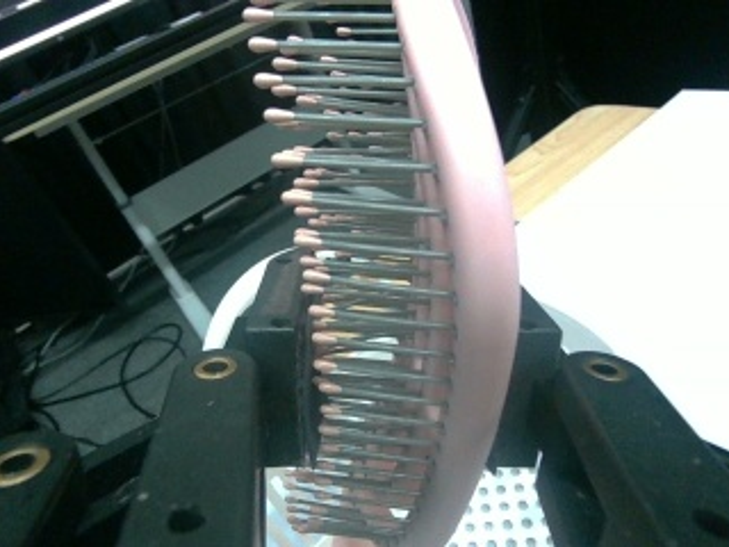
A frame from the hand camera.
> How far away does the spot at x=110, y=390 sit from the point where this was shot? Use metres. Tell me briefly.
About 1.41 m.
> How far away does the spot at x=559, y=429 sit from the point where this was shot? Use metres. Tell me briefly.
About 0.08 m.
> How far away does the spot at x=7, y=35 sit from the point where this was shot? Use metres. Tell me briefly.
About 1.15 m.
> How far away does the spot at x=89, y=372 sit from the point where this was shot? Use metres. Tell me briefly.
About 1.50 m.
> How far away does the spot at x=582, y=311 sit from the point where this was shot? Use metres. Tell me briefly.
About 0.32 m.
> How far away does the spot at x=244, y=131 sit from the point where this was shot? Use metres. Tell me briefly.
About 1.75 m.
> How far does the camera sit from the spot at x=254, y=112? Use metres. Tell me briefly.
Depth: 1.73 m.
